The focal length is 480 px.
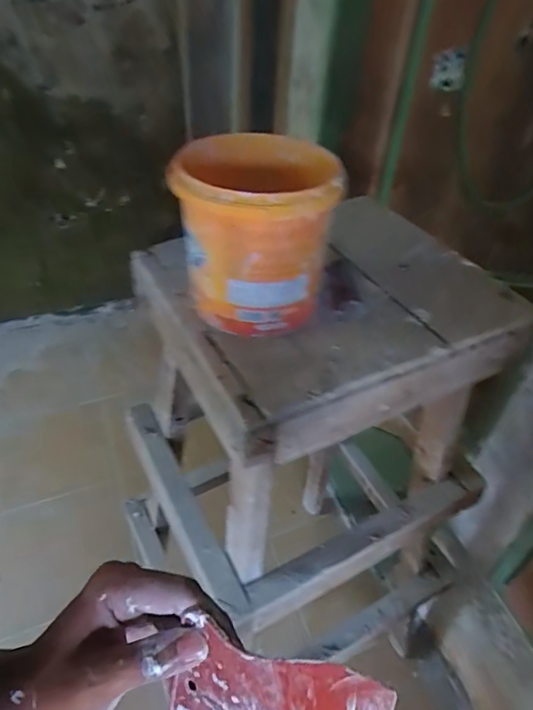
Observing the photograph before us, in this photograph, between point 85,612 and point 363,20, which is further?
point 363,20

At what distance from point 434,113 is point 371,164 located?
0.726ft

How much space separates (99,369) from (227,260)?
1537mm

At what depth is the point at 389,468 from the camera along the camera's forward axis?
178.0 cm

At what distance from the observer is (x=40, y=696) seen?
0.236 metres

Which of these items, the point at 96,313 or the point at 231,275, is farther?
the point at 96,313

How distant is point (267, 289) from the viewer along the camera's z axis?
477 millimetres

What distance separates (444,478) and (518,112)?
2.923 ft

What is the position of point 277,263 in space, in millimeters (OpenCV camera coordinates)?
(10, -87, 454)

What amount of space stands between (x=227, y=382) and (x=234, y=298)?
0.086 m

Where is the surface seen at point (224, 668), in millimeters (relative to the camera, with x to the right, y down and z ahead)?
(-20, 155, 237)

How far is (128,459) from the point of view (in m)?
1.527

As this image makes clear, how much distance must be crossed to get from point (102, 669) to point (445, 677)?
130.0 cm

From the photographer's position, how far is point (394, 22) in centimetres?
109.3

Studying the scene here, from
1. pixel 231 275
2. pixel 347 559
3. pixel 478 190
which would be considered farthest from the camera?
pixel 478 190

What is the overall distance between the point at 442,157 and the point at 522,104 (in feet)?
0.649

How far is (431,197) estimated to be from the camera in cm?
126.6

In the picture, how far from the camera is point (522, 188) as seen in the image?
3.834 feet

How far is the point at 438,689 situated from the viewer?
47.50 inches

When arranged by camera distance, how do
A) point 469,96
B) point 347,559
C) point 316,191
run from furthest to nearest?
1. point 469,96
2. point 347,559
3. point 316,191

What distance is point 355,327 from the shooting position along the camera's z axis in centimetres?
52.7

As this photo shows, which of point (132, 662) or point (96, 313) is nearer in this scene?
point (132, 662)

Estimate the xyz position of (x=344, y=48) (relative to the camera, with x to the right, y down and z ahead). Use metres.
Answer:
(0.192, -0.754, 1.177)
